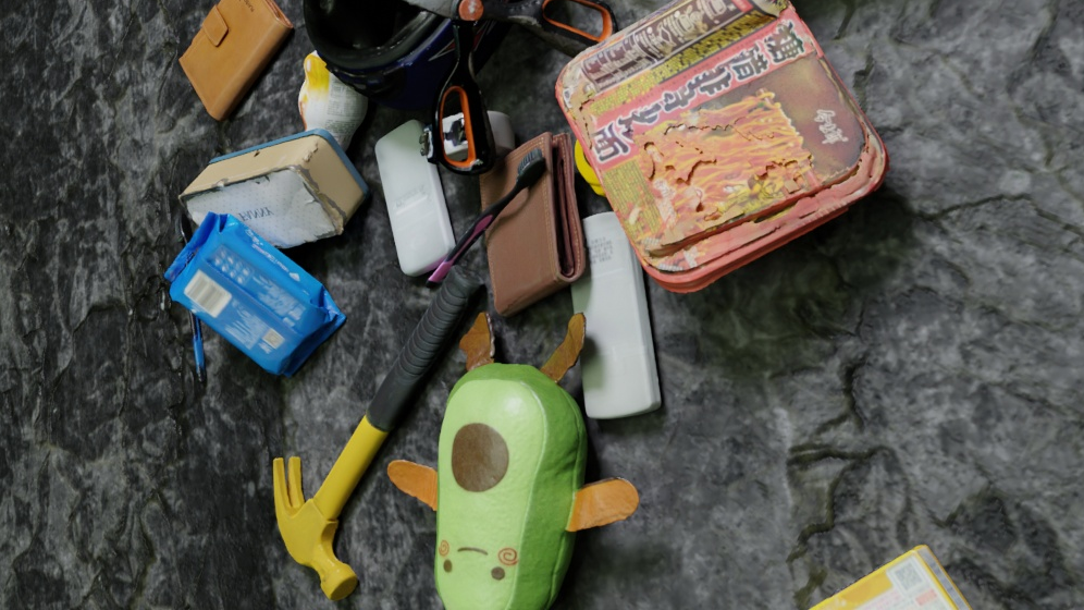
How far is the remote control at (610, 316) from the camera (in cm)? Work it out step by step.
Opposite edges: (599, 213), (625, 418)
Physical span parallel to the image plane ≈ 15.1 cm
Span in pixels = √((625 − 599)² + (418 − 213)²) = 207 px
Focal length ≈ 1000 px
Depth = focal length × physical span / span in pixels = 1000 × 15.1 / 207 = 72.9 cm
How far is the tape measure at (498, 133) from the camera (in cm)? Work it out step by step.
Opposite edges: (419, 139), (515, 133)
Physical span parallel to the image plane ≈ 7.8 cm
Span in pixels = √((515 − 419)² + (139 − 133)²) = 96 px
Depth = focal length × physical span / span in pixels = 1000 × 7.8 / 96 = 81.2 cm
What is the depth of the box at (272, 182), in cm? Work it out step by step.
Opposite edges: (192, 221), (358, 172)
Physical span parallel to the image plane ≈ 16.0 cm
Span in pixels = √((358 − 192)² + (221 − 172)²) = 173 px
Depth = focal length × physical span / span in pixels = 1000 × 16.0 / 173 = 92.5 cm
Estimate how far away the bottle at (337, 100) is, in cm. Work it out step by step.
Opposite edges: (301, 85), (363, 120)
Physical span parallel to the image plane ≈ 6.7 cm
Span in pixels = √((363 − 301)² + (120 − 85)²) = 71 px
Depth = focal length × physical span / span in pixels = 1000 × 6.7 / 71 = 94.4 cm
